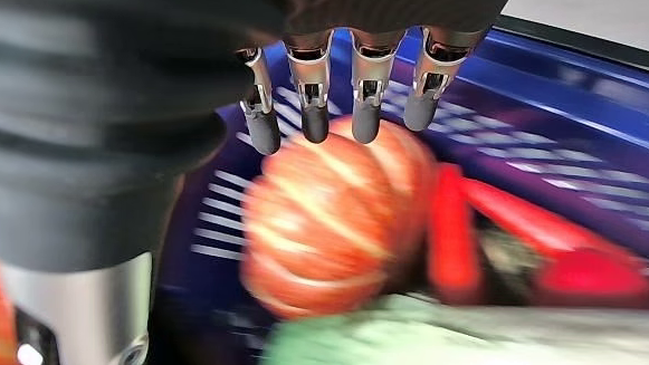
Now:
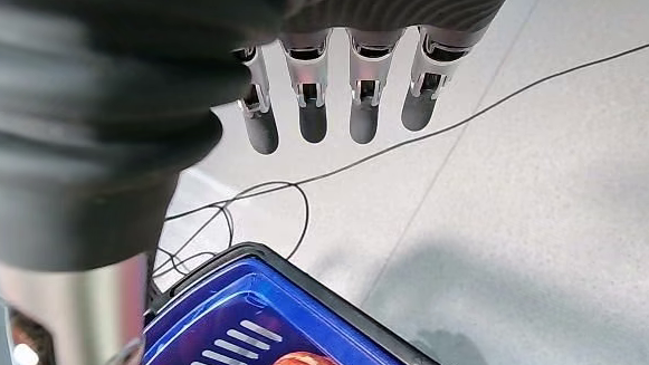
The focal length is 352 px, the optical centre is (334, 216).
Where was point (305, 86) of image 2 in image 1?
on the gripper
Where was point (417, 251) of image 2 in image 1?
hidden
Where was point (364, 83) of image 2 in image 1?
on the gripper
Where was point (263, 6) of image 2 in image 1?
on the gripper
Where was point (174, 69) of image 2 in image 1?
on the gripper
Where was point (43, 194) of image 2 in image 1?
on the gripper
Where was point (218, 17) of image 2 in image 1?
on the gripper
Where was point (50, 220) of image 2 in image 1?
on the gripper
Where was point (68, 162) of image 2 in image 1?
on the gripper
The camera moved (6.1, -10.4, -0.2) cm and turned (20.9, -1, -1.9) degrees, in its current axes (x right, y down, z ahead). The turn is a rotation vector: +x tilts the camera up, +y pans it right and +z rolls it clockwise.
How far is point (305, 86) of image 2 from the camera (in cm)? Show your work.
In image 1: it moves with the camera, so can't triangulate
Depth by eye ≈ 16.3 cm
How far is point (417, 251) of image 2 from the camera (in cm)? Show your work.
In image 1: hidden, so can't triangulate
Depth by eye ≈ 66.6 cm
